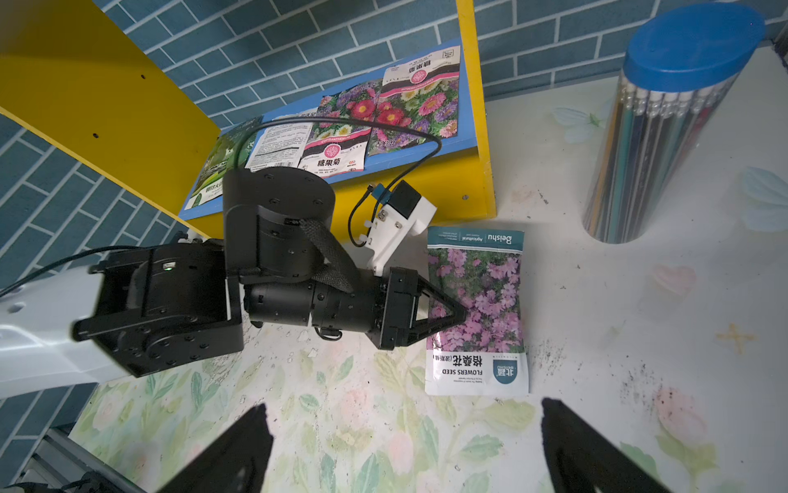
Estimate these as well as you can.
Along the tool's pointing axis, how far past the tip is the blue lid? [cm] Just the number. 16.3
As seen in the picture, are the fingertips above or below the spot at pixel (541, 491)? Above
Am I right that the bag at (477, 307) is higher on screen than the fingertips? Yes
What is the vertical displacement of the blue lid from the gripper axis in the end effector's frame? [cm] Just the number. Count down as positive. -12.3
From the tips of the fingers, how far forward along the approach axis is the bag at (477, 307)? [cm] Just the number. 18.8
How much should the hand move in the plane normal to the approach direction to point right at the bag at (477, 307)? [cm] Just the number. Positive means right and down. [+8.5, +9.6]
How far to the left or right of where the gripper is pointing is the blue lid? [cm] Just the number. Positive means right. +19.6
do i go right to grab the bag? Yes
